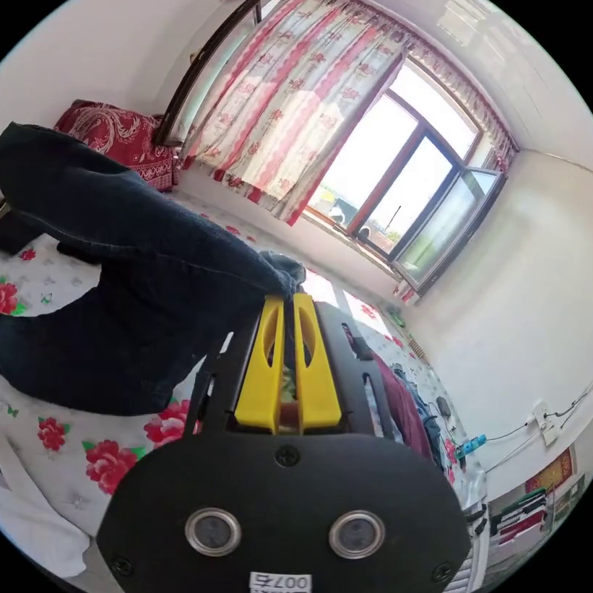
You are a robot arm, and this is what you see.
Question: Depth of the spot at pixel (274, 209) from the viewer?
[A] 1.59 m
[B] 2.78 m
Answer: [A]

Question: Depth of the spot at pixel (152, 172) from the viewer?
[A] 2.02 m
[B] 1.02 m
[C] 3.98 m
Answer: [B]

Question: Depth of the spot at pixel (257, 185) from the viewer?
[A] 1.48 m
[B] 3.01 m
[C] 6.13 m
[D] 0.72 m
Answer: [A]

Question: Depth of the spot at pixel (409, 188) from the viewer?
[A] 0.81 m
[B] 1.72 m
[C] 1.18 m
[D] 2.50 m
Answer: [B]

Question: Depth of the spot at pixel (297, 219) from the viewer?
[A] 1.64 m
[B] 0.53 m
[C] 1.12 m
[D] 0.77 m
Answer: [A]

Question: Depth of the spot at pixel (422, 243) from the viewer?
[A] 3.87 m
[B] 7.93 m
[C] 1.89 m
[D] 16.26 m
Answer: [C]

